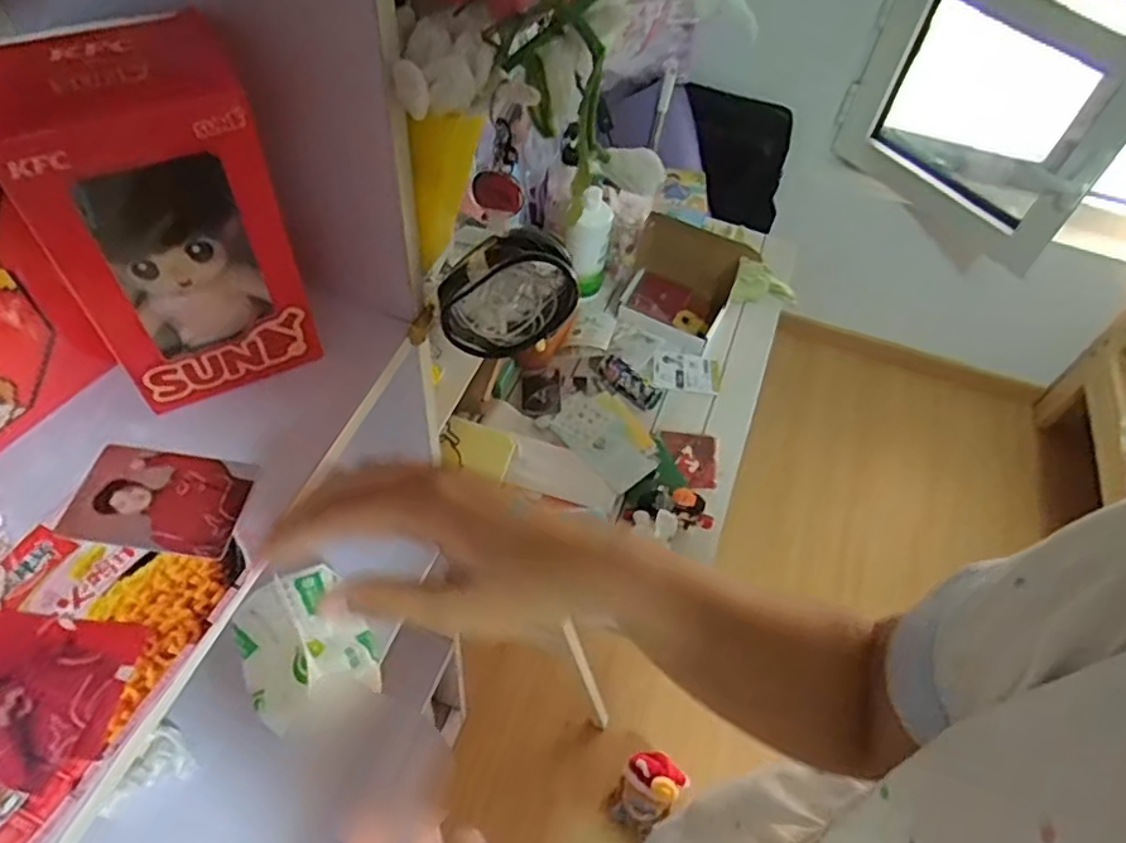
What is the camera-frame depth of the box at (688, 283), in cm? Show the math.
Edge pixels: (709, 230), (657, 338)
True size across the view ≈ 17.5 cm
Size in the image = sqrt((709 - 657)^2 + (338 - 230)^2) = 120 px
Focal length ≈ 700 px
Distance = focal length * true size / size in the image = 700 * 17.5 / 120 = 102.1 cm
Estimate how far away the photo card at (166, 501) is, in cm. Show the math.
Edge pixels: (77, 489), (240, 514)
True size across the view ≈ 9.2 cm
Size in the image = sqrt((240 - 77)^2 + (514 - 489)^2) = 165 px
Distance = focal length * true size / size in the image = 700 * 9.2 / 165 = 39.0 cm
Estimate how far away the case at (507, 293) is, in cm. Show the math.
Edge pixels: (436, 293), (579, 293)
True size across the view ≈ 9.7 cm
Size in the image = 579 - 436 = 143 px
Distance = focal length * true size / size in the image = 700 * 9.7 / 143 = 47.5 cm
